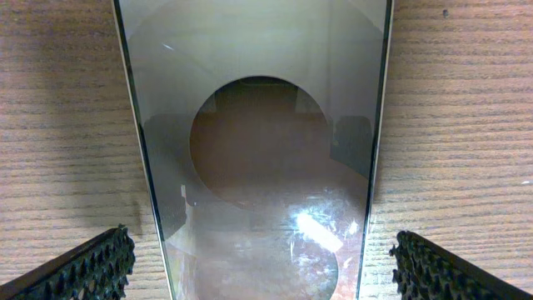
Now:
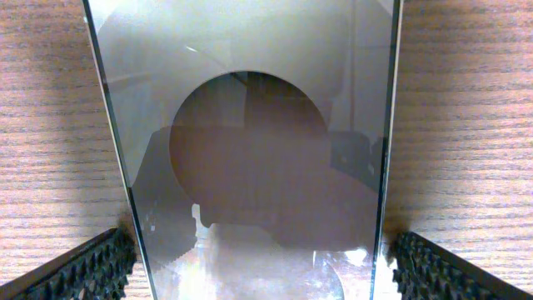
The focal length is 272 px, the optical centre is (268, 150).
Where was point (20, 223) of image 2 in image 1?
[17, 218]
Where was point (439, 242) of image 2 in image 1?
[414, 220]
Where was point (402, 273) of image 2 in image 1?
on the gripper
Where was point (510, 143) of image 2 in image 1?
[471, 137]
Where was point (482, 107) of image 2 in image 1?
[451, 104]
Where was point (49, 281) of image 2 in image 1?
on the gripper
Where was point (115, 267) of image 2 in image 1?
on the gripper
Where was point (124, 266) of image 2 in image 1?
on the gripper
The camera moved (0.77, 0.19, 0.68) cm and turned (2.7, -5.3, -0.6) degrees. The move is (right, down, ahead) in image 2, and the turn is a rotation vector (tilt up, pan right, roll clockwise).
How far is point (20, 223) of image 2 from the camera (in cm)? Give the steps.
Match in image 1: (17, 218)
Lens distortion: small
With the camera's turn undone = (17, 218) rotated by (-2.7, 5.3, 0.6) degrees = (57, 224)
Shift in x = 57 - 20 = 37 px
Pixels from centre = 57 - 268 = -211 px
Depth = (focal length * move right - pixels from centre * move ahead) / shift = (272 * 0.77 - (-211) * 0.68) / 37 = (209.44 - (-143.48)) / 37 = 352.92 / 37 = 9.5 cm
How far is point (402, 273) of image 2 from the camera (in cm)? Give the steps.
Match in image 1: it moves with the camera, so can't triangulate
Estimated depth ~ 8.8 cm
